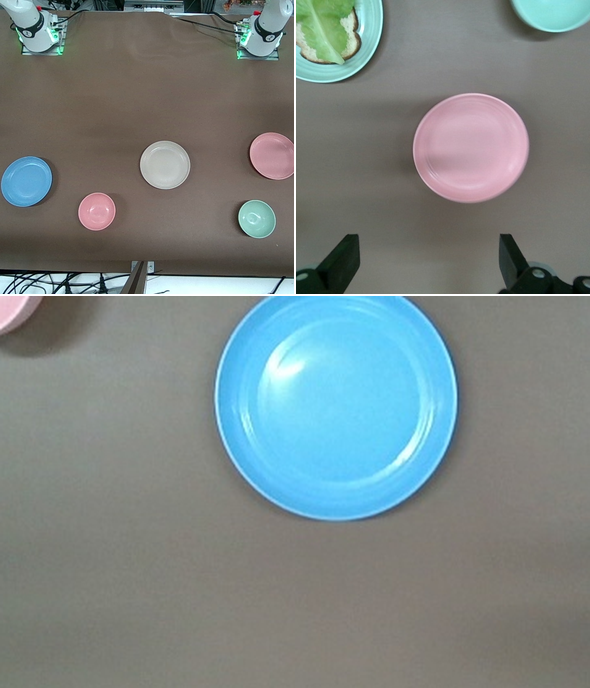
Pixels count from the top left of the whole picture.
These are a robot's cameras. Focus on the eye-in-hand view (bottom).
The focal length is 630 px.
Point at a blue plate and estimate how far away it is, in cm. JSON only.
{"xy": [337, 398], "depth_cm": 53.2}
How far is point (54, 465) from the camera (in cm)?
54.8
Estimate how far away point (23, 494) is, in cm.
55.1
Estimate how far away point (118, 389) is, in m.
0.539
